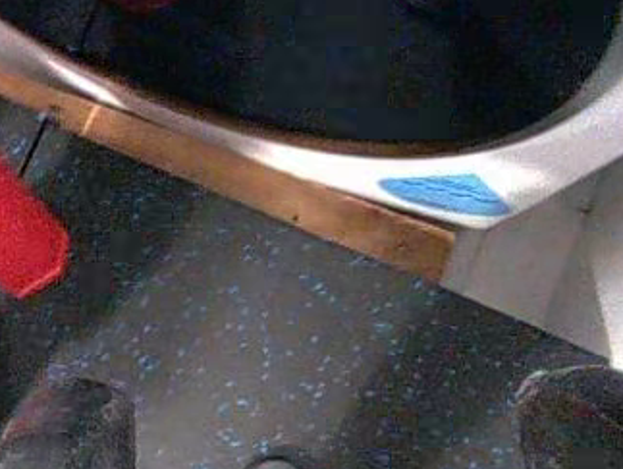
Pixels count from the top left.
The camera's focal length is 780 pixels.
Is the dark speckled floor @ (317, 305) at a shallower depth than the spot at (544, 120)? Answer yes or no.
No

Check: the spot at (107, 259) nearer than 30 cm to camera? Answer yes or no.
No

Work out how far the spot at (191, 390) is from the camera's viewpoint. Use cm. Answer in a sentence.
Looking through the camera, the spot at (191, 390) is about 60.5 cm away.

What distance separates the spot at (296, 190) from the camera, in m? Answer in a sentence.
From the viewpoint of this photo, the spot at (296, 190) is 0.707 m away.

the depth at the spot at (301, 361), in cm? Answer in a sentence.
In this image, the depth of the spot at (301, 361) is roughly 61.5 cm.

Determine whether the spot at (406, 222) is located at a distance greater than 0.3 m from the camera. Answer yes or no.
Yes

